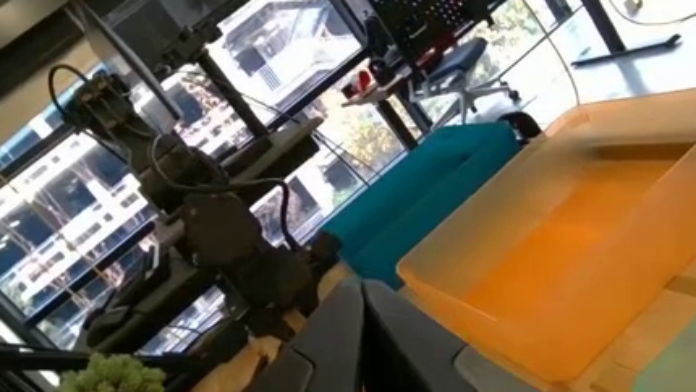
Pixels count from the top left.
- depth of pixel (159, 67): 1.4 metres.
